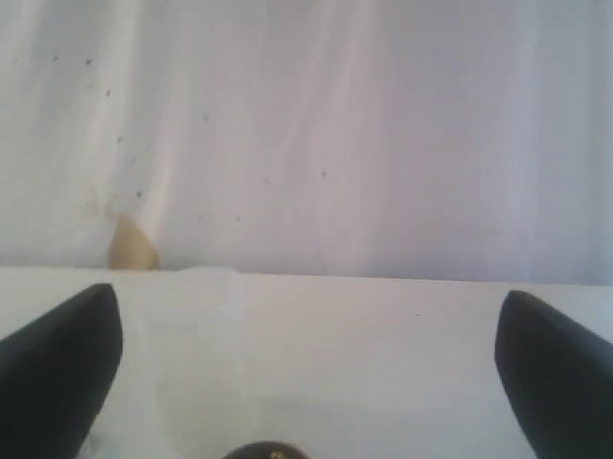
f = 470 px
Is the surface at (277, 183) farther from the camera than the surface at (463, 121)?
Yes
Is the surface at (569, 188) less than 500 millimetres away from where the picture was taken?
No
Between the surface at (278, 108) and the surface at (578, 378), which is at greater depth?
The surface at (278, 108)
What's the depth to the surface at (546, 342) in mm? No need to be exact.
100 millimetres
What's the z-distance of the surface at (345, 62) from the camera in mm? No need to be exact.
688 millimetres
Now find how far the surface at (463, 121) is from the surface at (277, 183). [mm] No need to be exact.
300 millimetres
